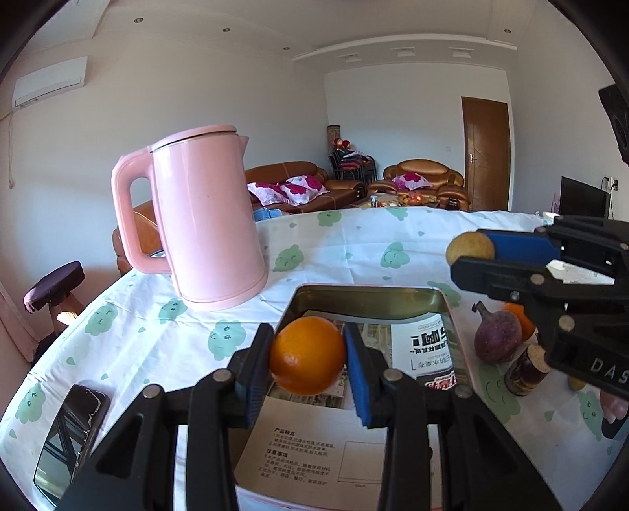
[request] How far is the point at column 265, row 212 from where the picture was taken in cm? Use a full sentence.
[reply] Along the camera's viewing axis, the point at column 265, row 212 is 157.5 centimetres out.
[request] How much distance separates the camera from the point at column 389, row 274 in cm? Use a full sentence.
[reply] The depth at the point at column 389, row 274 is 33.6 centimetres.
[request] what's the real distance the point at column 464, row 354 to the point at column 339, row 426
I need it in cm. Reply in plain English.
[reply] Straight-line distance, the point at column 464, row 354 to the point at column 339, row 426: 10.2 centimetres.
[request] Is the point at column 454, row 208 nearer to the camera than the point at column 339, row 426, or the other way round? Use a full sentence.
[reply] Looking at the point at column 339, row 426 and the point at column 454, row 208, what sits nearer the lens is the point at column 339, row 426.
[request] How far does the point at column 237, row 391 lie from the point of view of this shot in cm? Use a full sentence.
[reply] The range from the camera to the point at column 237, row 391 is 7.2 centimetres.
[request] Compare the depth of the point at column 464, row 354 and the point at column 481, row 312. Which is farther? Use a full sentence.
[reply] In this photo, of the point at column 464, row 354 and the point at column 481, row 312, the more distant one is the point at column 481, row 312.
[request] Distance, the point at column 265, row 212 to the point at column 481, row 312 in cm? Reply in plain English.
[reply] Straight-line distance, the point at column 265, row 212 to the point at column 481, row 312: 152.5 centimetres.
